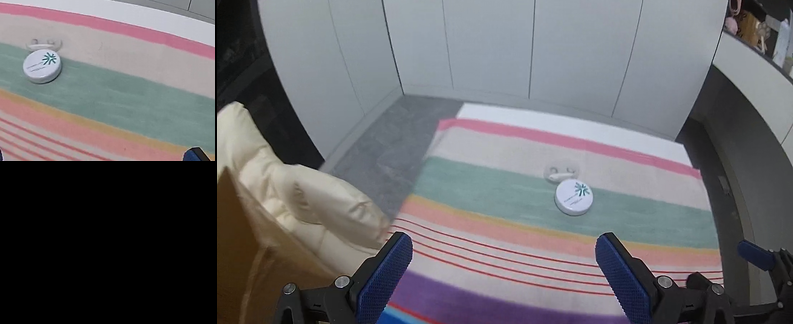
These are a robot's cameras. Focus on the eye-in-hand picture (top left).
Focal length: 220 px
From the camera's viewpoint, the closer of the cloth at <76, 131> and the round tin at <42, 66> is the cloth.
The round tin at <42, 66> is approximately 6 cm in width.
